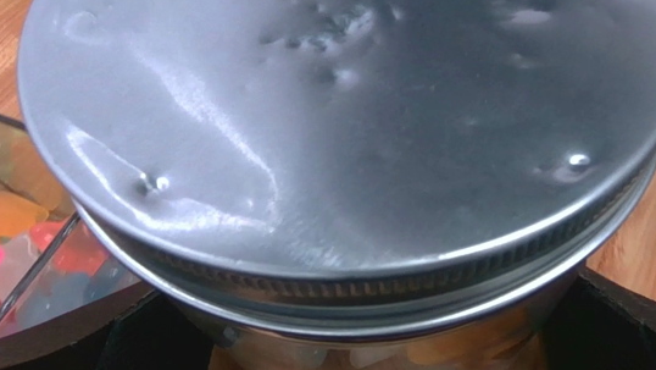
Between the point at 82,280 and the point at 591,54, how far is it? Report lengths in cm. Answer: Roughly 13.6 cm
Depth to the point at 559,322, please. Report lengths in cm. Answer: Roughly 11.9 cm
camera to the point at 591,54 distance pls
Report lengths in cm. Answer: Roughly 5.7 cm
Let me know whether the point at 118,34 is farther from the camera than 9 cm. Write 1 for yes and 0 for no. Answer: 0
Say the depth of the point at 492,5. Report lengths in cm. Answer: Roughly 6.3 cm
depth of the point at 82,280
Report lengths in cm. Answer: Roughly 14.6 cm
